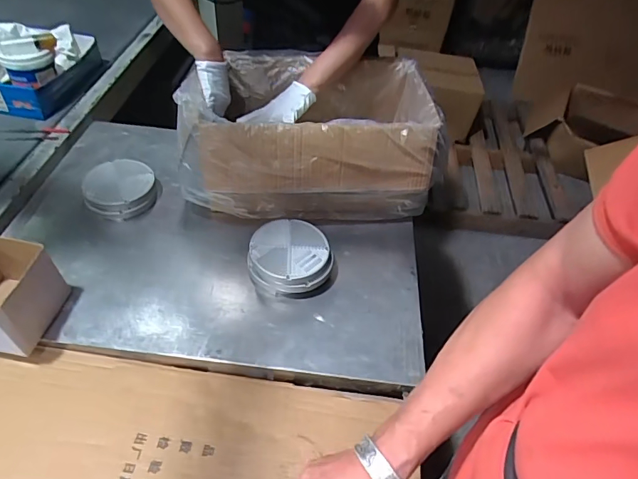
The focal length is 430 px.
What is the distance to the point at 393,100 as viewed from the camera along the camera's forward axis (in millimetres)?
954

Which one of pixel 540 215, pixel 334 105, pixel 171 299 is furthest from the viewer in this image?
pixel 540 215

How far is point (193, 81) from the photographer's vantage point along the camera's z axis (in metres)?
0.778

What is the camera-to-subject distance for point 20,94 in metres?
0.899

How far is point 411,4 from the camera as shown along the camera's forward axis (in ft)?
6.724

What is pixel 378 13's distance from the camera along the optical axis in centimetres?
79.3

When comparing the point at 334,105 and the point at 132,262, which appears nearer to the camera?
the point at 132,262

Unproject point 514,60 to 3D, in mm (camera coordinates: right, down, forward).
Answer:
(1039, -948, 2309)

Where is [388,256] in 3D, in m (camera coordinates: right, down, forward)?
(0.134, 0.034, 0.831)

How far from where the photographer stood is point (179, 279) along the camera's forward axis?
2.458 feet

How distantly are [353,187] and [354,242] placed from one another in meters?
0.113

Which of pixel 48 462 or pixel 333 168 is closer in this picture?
pixel 48 462

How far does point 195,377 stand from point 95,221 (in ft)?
1.206

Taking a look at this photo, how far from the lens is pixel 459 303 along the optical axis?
1660 millimetres

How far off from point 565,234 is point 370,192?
459 millimetres

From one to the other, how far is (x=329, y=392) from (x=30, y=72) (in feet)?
2.992

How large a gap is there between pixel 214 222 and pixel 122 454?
16.89 inches

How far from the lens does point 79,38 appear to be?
100.6cm

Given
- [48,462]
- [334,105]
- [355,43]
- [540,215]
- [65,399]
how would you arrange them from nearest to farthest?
[48,462] < [65,399] < [355,43] < [334,105] < [540,215]

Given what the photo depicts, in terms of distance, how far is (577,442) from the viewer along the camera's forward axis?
28.0 centimetres

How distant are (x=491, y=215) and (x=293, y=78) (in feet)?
3.772

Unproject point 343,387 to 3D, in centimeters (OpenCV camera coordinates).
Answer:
(3.9, 23.3, 67.8)
